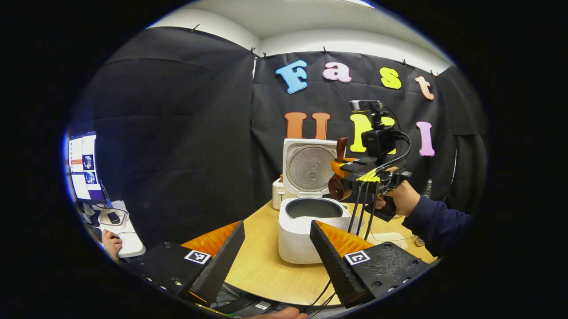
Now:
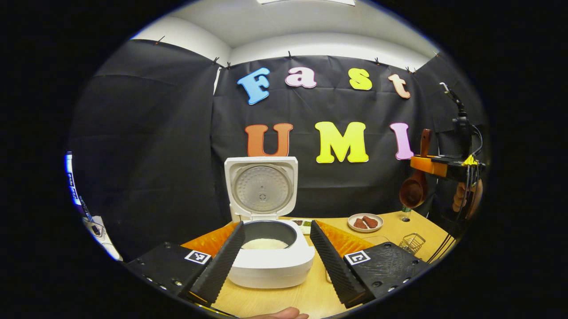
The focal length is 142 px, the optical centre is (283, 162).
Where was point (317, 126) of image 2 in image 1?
[351, 117]
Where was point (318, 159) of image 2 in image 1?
[352, 148]
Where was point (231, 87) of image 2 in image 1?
[269, 76]
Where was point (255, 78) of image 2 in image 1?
[293, 69]
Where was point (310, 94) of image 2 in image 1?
[346, 88]
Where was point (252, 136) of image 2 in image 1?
[292, 123]
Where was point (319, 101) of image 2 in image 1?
[353, 95]
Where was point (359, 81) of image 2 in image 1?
[389, 80]
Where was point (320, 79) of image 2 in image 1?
[354, 75]
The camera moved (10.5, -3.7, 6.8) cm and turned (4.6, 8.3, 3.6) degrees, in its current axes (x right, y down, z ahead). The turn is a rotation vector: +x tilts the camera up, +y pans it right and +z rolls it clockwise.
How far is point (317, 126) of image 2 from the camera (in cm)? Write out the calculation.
Match in image 1: (351, 117)
Lens distortion: too large to triangulate
Estimated depth ≈ 82.4 cm
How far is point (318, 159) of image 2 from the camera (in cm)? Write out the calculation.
Match in image 1: (352, 148)
Lens distortion: too large to triangulate
Estimated depth ≈ 82.5 cm
